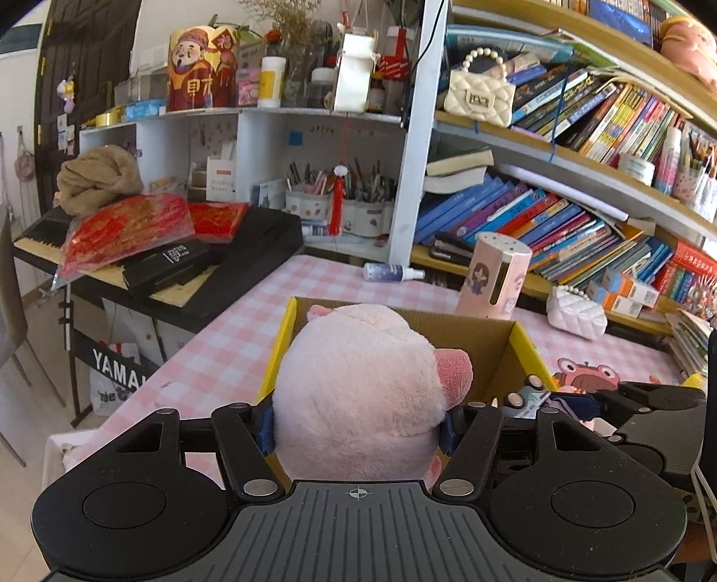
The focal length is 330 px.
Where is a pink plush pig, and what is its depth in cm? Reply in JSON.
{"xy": [363, 390], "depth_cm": 9.9}
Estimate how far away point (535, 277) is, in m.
0.68
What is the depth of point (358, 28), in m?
0.45
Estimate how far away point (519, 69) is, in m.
0.47
